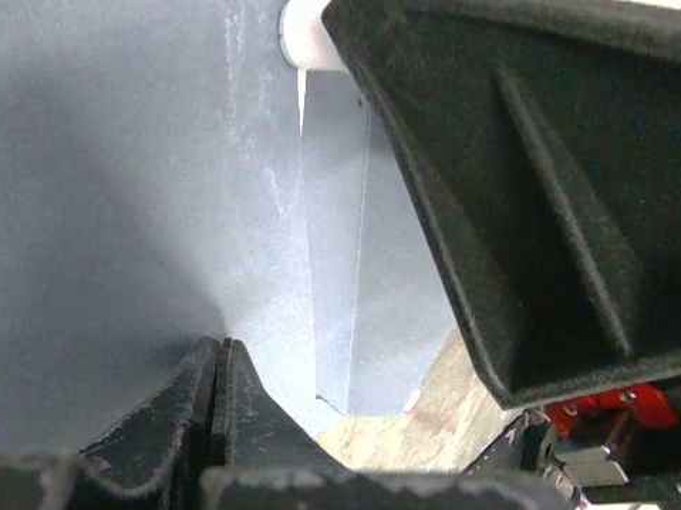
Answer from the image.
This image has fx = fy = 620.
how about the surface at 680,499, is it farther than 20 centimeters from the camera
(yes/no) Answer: no
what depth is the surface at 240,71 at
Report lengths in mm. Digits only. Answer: 134
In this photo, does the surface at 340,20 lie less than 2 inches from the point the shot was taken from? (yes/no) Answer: no
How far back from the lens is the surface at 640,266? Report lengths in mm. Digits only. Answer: 100
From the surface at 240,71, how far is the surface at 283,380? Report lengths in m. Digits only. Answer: 0.086
